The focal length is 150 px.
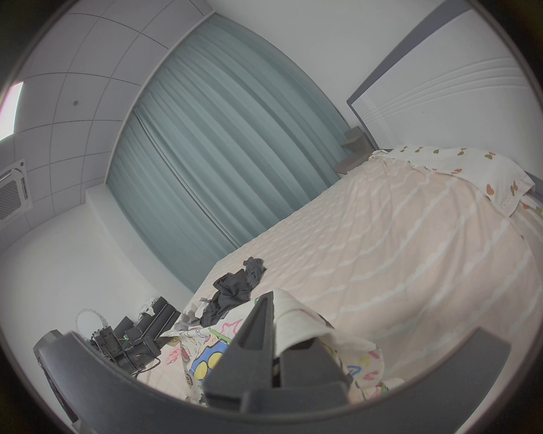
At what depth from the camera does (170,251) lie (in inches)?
80.85

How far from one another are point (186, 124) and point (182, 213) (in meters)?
1.09

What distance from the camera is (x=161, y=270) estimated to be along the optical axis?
213.5 centimetres

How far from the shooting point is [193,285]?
7.418ft

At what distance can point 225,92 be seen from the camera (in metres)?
1.15

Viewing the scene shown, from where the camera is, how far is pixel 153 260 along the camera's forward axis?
209.8 cm

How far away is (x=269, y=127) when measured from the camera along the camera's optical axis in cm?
124.2

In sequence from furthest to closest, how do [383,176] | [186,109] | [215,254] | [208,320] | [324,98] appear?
[215,254] > [186,109] > [324,98] > [208,320] > [383,176]

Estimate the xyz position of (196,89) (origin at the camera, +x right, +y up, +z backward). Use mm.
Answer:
(-800, 1373, -1154)

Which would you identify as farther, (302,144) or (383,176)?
(302,144)

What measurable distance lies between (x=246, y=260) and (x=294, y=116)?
1.33 meters

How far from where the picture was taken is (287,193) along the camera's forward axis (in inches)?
57.32

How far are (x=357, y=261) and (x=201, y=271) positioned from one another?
228.7 centimetres

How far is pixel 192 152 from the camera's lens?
1428 millimetres

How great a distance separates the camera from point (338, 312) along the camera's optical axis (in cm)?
28.4

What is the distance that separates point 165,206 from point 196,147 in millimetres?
962

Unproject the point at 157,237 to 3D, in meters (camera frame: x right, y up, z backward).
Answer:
(-1.842, -0.334, -1.997)

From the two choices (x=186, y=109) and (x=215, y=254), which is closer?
(x=186, y=109)

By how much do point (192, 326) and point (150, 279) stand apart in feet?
7.06

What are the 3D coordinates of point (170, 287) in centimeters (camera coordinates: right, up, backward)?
(-175.7, -123.9, -209.3)

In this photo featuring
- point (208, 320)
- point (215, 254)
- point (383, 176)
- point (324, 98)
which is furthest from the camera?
point (215, 254)

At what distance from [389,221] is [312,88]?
142.8cm

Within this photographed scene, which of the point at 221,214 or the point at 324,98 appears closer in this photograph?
the point at 324,98
